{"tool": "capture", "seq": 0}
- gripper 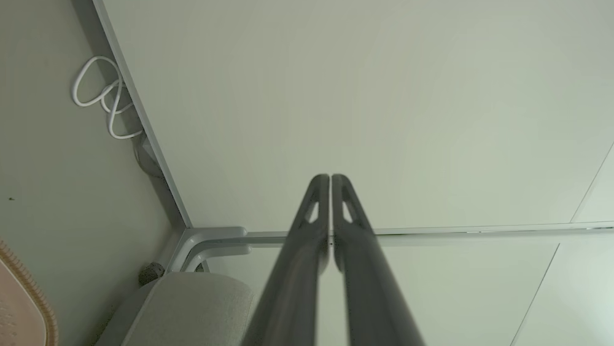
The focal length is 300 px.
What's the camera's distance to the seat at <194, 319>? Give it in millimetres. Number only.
621
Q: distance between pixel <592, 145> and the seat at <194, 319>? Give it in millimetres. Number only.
1009
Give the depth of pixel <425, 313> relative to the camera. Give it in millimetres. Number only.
1101
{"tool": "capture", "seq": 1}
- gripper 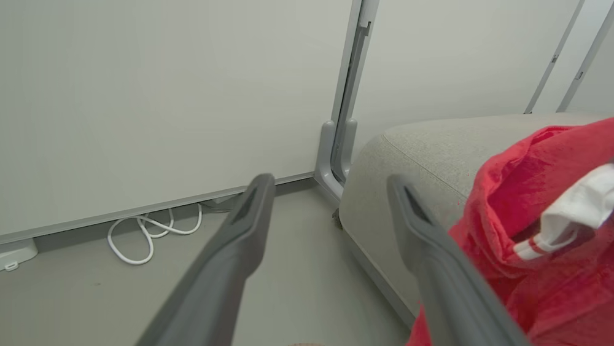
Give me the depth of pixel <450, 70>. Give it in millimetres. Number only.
912
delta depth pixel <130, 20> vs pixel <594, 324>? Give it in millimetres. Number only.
323
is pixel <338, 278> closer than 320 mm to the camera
No
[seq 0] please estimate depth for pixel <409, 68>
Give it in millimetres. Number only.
617
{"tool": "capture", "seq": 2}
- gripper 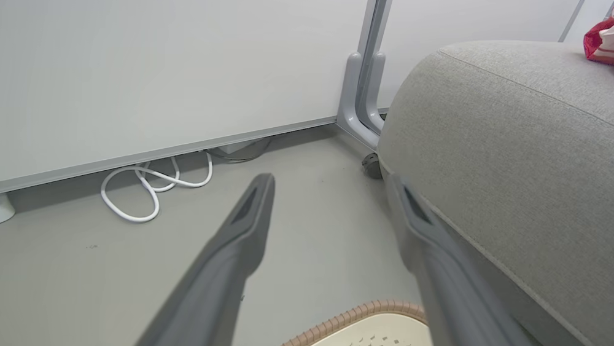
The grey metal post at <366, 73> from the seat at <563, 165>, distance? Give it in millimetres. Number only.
516
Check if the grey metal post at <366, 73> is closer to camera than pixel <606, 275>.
No
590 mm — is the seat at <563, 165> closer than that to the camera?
Yes
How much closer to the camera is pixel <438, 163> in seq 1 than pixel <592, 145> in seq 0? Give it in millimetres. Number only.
213
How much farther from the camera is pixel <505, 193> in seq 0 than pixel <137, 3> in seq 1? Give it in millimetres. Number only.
288
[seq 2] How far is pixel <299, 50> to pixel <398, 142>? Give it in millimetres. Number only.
276
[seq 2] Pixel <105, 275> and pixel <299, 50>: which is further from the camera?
pixel <299, 50>
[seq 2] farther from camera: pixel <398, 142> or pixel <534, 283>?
pixel <398, 142>
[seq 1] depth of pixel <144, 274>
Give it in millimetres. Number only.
639
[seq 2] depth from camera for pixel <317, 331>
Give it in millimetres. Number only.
266
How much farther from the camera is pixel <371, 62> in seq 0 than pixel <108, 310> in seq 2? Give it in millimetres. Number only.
197
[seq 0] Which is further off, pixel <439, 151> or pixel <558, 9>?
pixel <439, 151>
